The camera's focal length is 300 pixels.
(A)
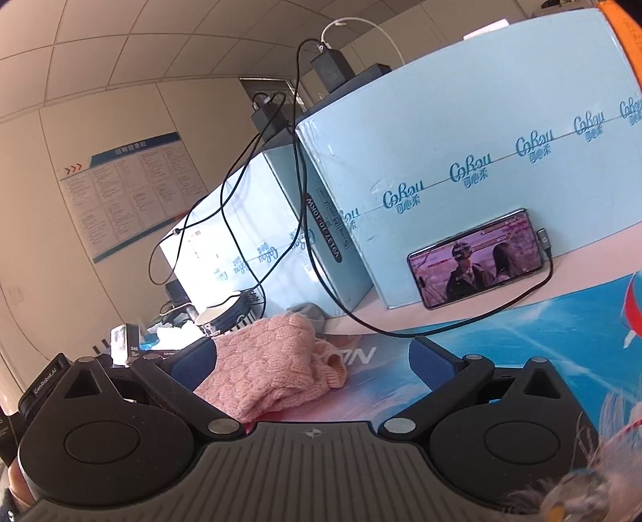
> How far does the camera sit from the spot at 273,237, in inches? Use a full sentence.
Looking through the camera, the spot at 273,237 is about 18.2 inches away.
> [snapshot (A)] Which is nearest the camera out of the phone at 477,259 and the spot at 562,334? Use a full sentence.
The nearer to the camera, of the phone at 477,259 and the spot at 562,334, is the spot at 562,334.
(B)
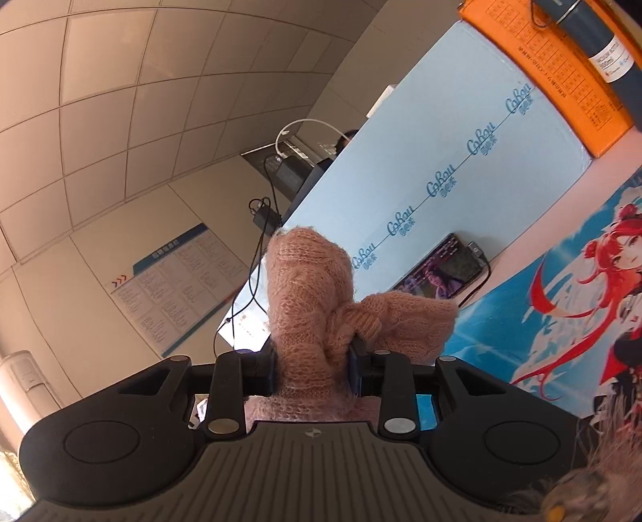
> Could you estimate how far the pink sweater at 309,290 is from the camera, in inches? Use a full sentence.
Relative to the camera, the pink sweater at 309,290 sits at a depth of 4.8 inches.
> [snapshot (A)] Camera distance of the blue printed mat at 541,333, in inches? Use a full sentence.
The blue printed mat at 541,333 sits 7.9 inches from the camera.
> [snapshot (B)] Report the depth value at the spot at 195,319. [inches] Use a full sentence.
The camera is separated from the spot at 195,319 by 89.0 inches.
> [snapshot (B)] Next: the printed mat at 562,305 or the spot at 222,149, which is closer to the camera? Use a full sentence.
When the printed mat at 562,305 and the spot at 222,149 are compared by distance to the camera, the closer is the printed mat at 562,305.
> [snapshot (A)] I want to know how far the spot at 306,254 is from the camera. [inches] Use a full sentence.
Relative to the camera, the spot at 306,254 sits at a depth of 17.2 inches.
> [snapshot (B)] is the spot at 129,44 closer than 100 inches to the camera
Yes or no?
Yes.
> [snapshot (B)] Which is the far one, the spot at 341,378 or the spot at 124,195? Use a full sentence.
Of the spot at 341,378 and the spot at 124,195, the camera is farther from the spot at 124,195.
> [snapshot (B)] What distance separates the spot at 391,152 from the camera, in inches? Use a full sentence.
The distance from the camera to the spot at 391,152 is 15.5 inches.
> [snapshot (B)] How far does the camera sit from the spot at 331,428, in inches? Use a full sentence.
Measured from the camera, the spot at 331,428 is 2.2 inches away.
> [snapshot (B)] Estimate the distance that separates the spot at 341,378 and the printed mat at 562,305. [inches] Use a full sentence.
Measured in 3D, the distance from the spot at 341,378 to the printed mat at 562,305 is 8.8 inches.
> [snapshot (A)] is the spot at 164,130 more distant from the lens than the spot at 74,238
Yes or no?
Yes.
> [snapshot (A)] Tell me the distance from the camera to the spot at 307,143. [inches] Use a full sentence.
The spot at 307,143 appears at a camera distance of 13.7 inches.
